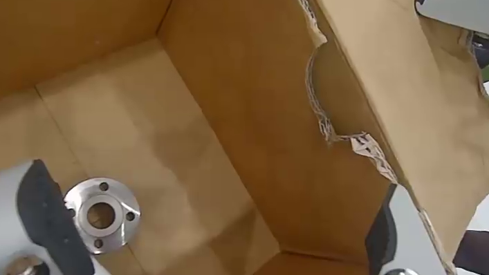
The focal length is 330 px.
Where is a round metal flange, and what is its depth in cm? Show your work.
Position in the image: (104, 207)
Edges: (89, 179), (122, 245)
Apparent span = sqrt((122 - 89)^2 + (245 - 179)^2) = 74 px
Actual span ≈ 5.4 cm
Distance from the camera = focal length * actual span / apparent span = 330 * 5.4 / 74 = 24.1 cm
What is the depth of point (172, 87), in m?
0.291
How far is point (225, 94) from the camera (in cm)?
25.7
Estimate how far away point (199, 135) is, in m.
0.294
